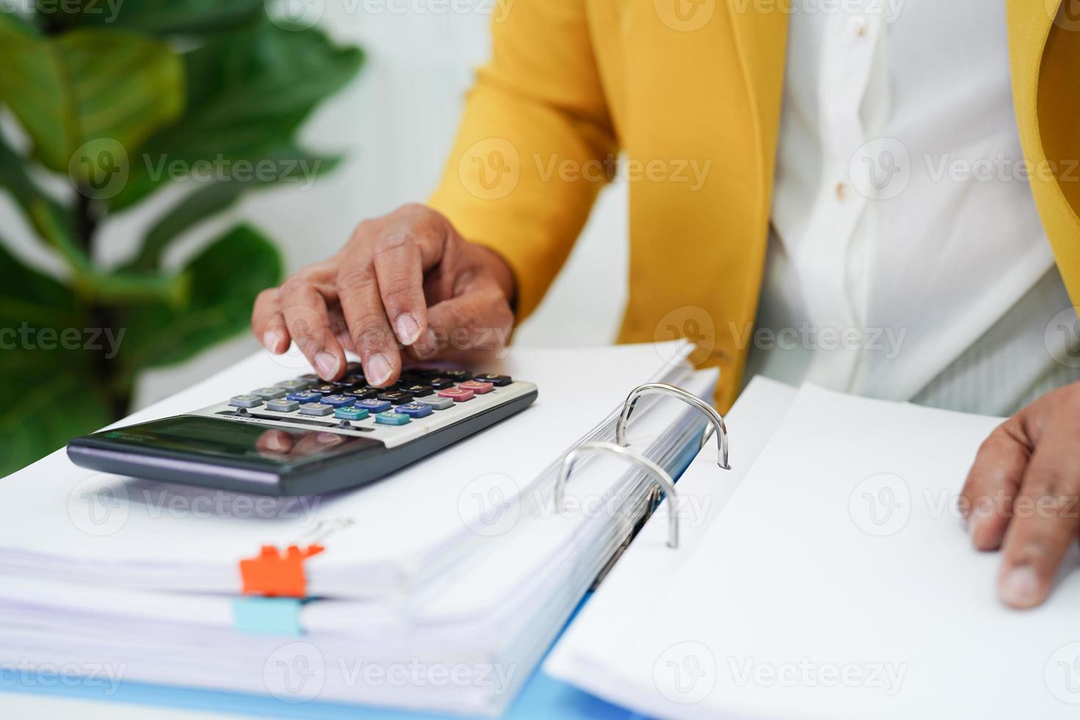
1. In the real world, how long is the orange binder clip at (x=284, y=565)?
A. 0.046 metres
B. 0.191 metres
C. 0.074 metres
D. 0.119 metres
A. 0.046 metres
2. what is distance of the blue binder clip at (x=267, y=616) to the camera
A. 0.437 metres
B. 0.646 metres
A. 0.437 metres
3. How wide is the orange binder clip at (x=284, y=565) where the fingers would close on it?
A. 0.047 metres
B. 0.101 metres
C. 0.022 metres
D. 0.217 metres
C. 0.022 metres
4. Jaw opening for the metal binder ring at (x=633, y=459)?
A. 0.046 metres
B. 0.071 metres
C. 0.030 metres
A. 0.046 metres
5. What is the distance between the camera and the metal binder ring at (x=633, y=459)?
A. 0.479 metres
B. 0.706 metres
A. 0.479 metres
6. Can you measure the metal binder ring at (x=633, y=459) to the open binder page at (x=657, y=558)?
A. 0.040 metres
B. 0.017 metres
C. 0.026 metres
A. 0.040 metres
